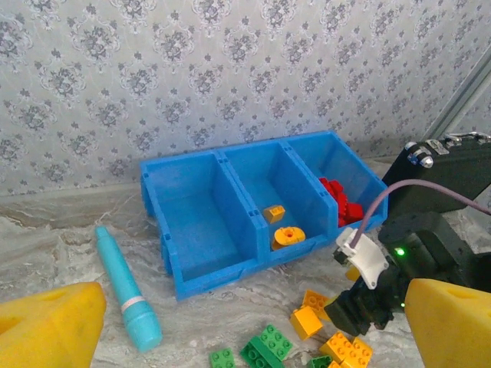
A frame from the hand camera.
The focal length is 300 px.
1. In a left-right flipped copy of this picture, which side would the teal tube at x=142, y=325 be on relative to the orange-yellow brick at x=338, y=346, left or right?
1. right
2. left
1.
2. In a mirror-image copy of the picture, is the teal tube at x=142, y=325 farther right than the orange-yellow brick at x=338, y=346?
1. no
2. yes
2.
